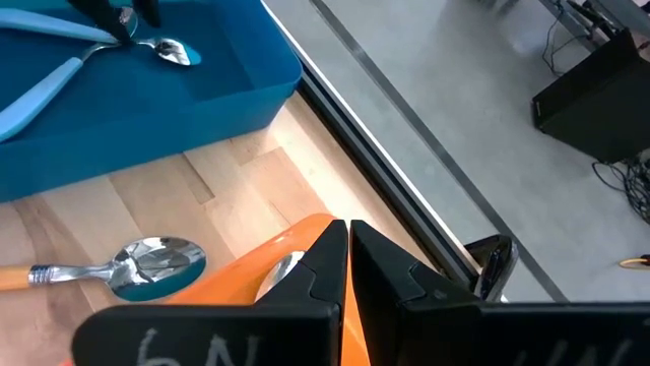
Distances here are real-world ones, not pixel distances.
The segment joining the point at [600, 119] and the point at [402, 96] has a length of 1.10 meters.
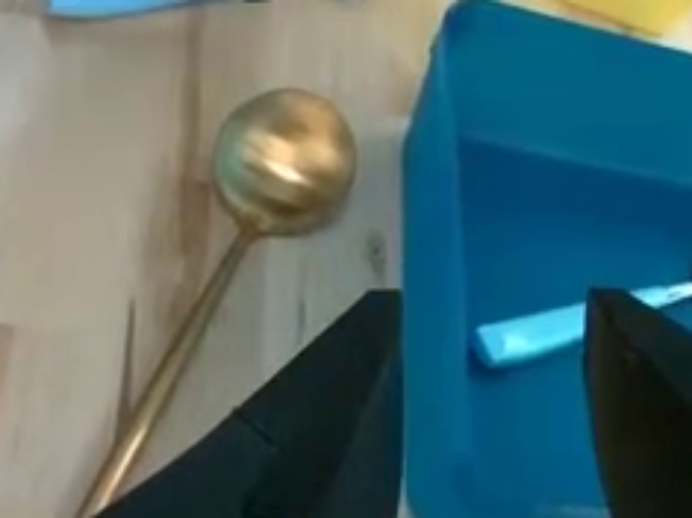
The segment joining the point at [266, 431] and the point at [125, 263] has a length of 0.26 meters.
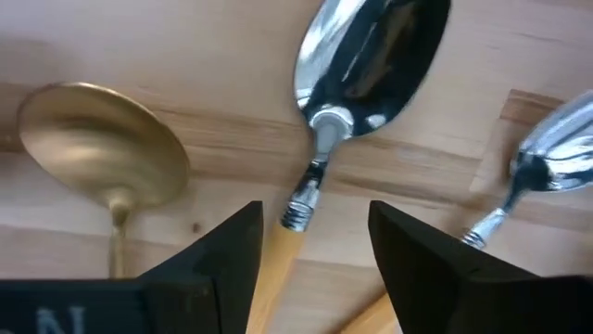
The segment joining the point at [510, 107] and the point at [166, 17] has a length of 0.13 meters.
